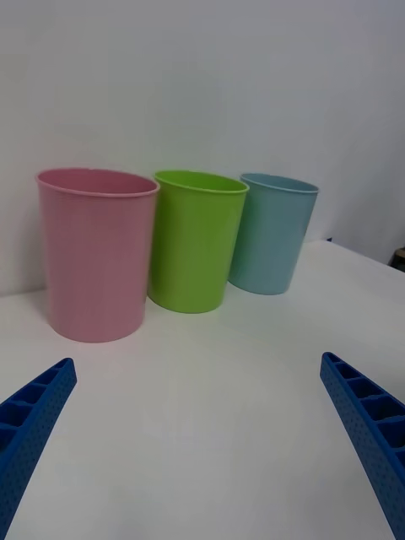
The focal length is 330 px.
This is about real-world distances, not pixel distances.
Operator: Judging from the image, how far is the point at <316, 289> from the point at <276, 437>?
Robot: 16.3 inches
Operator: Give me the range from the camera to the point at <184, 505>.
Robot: 11.3 inches
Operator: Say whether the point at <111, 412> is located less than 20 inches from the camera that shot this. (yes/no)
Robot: yes
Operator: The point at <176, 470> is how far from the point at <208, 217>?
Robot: 13.0 inches
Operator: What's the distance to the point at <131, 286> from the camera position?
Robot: 18.0 inches
